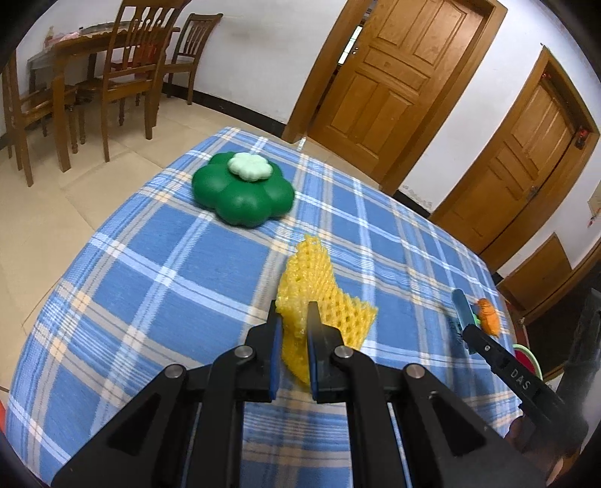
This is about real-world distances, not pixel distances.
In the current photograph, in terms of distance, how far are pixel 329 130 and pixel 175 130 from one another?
1255 millimetres

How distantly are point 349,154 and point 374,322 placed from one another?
191.0cm

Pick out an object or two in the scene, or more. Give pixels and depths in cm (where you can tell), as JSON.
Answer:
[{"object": "blue plaid tablecloth", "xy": [150, 285], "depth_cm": 12.6}, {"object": "yellow foam fruit net", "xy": [319, 300]}, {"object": "green flower-shaped container", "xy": [244, 190], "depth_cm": 17.9}]

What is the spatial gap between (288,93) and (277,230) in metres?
1.70

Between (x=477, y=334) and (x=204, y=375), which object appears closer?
(x=204, y=375)

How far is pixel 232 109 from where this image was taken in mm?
1655

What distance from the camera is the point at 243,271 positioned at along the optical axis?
0.16m

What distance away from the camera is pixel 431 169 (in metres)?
1.41

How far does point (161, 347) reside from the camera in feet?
0.35

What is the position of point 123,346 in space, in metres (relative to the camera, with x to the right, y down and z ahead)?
(-0.100, 0.056, 0.095)

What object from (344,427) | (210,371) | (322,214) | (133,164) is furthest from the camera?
(133,164)

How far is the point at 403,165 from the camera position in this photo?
1.49 metres

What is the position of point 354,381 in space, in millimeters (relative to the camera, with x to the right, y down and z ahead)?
(17, 41, 61)

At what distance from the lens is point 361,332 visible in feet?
0.45

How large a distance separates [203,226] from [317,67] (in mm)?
1664

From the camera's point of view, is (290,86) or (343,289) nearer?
(343,289)

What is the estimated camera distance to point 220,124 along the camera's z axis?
1.55 metres

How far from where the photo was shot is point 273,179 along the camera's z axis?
20.3 centimetres
